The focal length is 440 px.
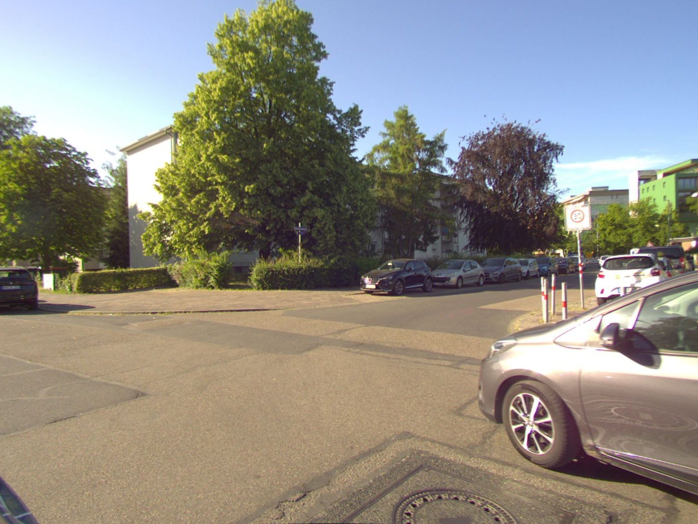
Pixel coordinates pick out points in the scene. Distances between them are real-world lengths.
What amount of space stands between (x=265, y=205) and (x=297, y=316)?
1215 centimetres

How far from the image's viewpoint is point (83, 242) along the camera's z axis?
1333 inches

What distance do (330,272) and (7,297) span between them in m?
13.0

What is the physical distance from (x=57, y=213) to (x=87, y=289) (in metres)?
12.0

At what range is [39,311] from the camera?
15.0 metres

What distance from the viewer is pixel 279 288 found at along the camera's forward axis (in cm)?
2091

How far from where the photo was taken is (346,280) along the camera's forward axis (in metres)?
22.6

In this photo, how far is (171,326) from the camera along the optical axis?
33.6ft

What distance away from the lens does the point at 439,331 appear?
895 cm

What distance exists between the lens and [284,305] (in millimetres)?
14421

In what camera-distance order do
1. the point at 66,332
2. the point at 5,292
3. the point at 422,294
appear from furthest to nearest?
the point at 422,294
the point at 5,292
the point at 66,332

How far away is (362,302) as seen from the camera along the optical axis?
1577 cm

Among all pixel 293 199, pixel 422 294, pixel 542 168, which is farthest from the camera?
pixel 542 168

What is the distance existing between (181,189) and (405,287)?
1480 centimetres

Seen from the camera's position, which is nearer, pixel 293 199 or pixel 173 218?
pixel 173 218

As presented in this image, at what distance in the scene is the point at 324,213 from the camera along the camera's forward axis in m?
22.7

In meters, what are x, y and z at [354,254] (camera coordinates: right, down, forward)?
(0.33, -0.41, 25.61)

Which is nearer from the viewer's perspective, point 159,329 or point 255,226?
point 159,329

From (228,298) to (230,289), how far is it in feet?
14.6

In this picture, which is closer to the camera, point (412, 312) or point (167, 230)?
point (412, 312)

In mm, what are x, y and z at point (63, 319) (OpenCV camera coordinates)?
(-8124, 1597, 12086)

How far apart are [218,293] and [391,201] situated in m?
18.4

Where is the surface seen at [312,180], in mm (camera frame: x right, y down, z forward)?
(-2159, -4605, 25397)
